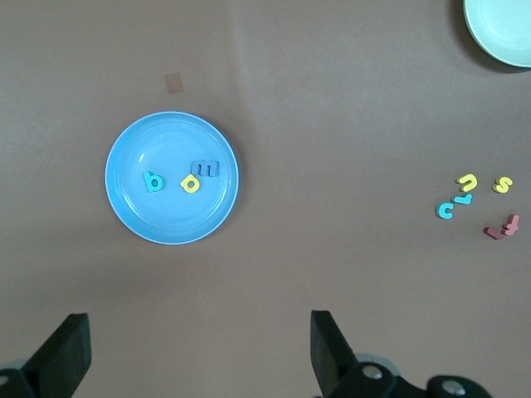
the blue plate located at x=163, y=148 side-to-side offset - left by 8.5 cm
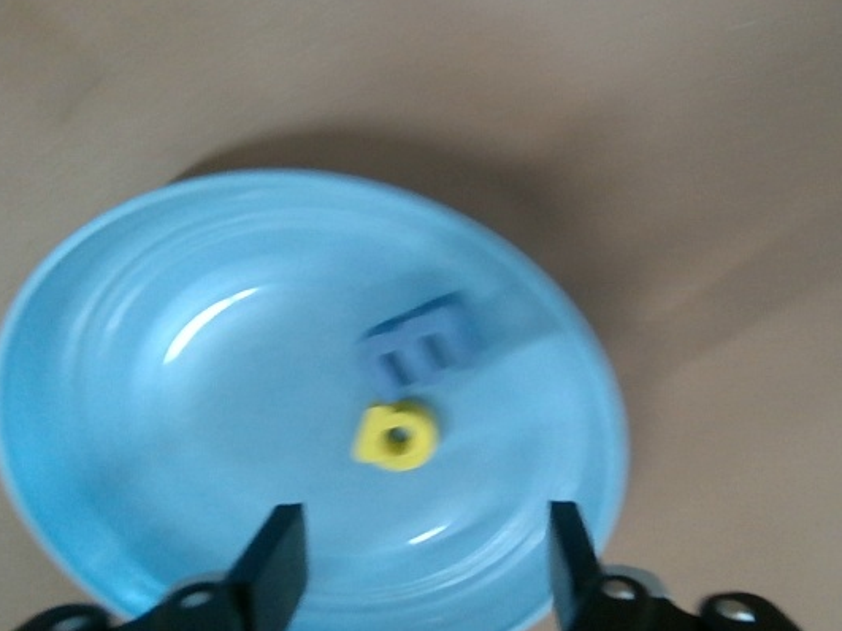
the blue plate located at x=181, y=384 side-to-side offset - left by 8.5 cm
